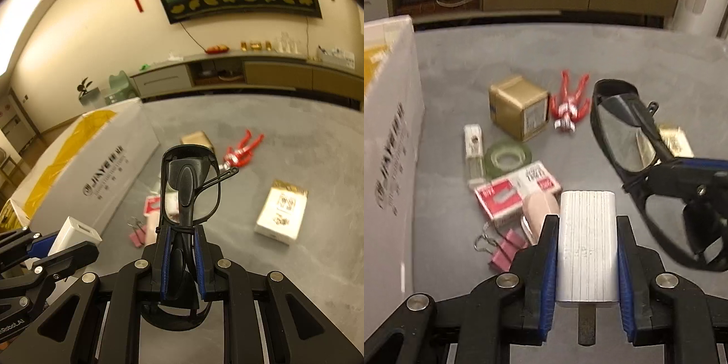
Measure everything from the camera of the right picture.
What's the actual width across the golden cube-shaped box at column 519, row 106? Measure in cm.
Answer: 7.5 centimetres
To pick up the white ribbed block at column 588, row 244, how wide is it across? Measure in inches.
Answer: 0.8 inches
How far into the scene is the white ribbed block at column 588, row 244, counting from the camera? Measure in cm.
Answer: 9.5 centimetres
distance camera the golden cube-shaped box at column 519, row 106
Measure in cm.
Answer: 28.9 centimetres
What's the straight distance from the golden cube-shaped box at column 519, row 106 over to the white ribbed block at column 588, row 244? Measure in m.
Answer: 0.217 metres
